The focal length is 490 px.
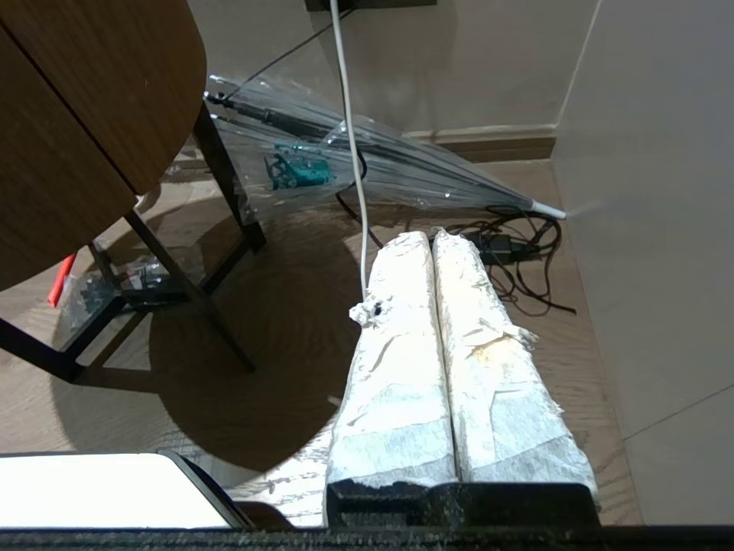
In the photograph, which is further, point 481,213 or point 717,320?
point 481,213

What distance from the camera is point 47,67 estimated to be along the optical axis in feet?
0.901

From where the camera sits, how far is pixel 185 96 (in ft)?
1.271

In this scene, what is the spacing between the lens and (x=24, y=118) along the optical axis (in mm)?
283

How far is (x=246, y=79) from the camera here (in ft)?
2.457

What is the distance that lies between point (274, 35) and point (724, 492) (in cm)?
72.4

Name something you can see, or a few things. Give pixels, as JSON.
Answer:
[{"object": "clear umbrella", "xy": [370, 165]}]

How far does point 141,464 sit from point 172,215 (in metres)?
0.579

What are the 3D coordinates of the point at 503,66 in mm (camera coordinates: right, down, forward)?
(202, -309, 714)

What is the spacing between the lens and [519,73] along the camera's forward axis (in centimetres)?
72.4

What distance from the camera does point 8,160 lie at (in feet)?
0.961

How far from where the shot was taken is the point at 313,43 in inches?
27.08

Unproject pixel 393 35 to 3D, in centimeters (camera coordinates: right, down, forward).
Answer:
(3.7, -33.2, 67.6)

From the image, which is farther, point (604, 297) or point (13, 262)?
point (604, 297)

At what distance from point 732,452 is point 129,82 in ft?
1.752

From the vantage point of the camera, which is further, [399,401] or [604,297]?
[604,297]

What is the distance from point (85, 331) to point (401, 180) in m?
0.545

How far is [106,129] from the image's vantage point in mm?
333
